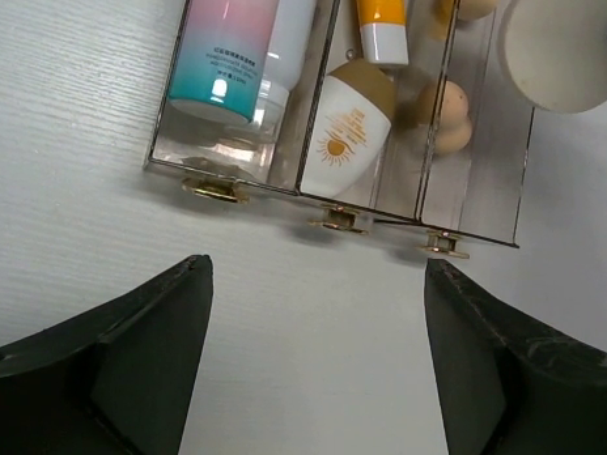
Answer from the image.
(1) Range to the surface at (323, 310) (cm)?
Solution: around 36.0 cm
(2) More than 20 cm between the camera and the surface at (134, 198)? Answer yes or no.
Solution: yes
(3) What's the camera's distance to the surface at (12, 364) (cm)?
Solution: around 7.5 cm
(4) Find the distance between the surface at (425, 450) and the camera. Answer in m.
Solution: around 0.394 m
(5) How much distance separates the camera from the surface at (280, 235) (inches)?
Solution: around 13.6 in
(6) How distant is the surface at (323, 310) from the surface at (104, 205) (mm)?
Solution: around 158 mm
